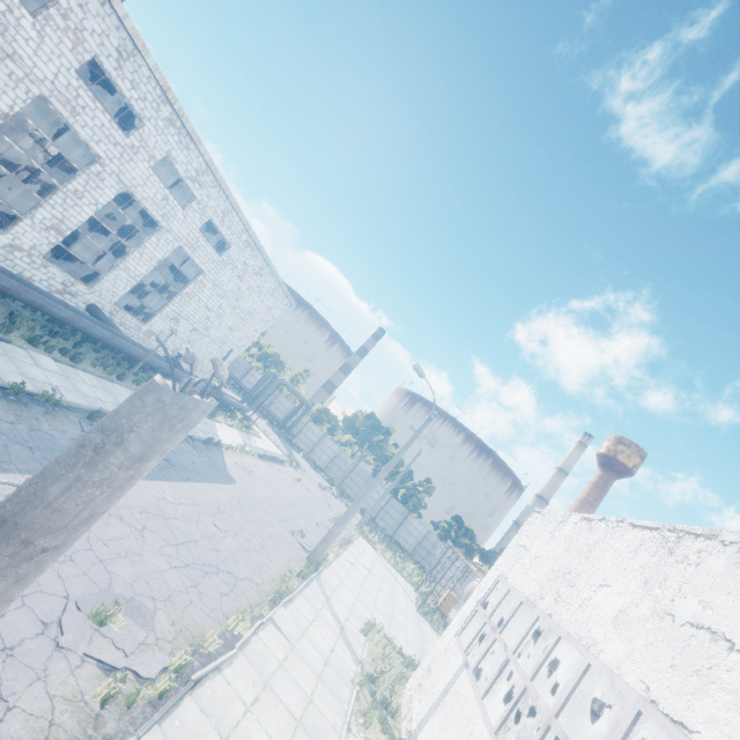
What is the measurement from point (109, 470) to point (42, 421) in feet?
35.7

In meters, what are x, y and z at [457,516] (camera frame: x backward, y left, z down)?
(-47.38, -11.18, 18.73)

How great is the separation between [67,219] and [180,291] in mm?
8016

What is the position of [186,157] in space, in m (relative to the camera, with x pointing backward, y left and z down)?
(-19.47, 9.64, -11.16)

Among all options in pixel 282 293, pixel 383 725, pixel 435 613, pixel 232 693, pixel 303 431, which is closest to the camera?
pixel 232 693

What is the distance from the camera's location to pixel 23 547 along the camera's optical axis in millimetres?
1891

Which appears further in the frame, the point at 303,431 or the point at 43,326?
the point at 303,431

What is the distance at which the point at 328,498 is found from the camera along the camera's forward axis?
3416 centimetres

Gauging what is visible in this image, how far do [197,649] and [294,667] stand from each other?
3.11m

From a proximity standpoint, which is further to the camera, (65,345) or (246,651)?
(65,345)

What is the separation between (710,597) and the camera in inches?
206

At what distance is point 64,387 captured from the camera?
12.4m

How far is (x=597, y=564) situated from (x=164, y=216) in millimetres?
24238

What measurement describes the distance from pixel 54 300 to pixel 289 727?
57.4ft

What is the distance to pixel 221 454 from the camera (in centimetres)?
1992

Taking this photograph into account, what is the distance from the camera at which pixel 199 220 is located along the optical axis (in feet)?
73.4

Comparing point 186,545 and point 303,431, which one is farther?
point 303,431

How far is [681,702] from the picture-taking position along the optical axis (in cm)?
457

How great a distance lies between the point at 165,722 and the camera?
5777 mm

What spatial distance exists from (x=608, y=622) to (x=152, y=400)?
8.33 m

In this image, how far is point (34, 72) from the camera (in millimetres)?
13414

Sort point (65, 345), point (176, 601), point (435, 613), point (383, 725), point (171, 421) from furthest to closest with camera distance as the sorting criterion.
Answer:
1. point (435, 613)
2. point (65, 345)
3. point (383, 725)
4. point (176, 601)
5. point (171, 421)

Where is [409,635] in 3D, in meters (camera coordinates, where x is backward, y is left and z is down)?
(-18.69, -2.01, 13.40)
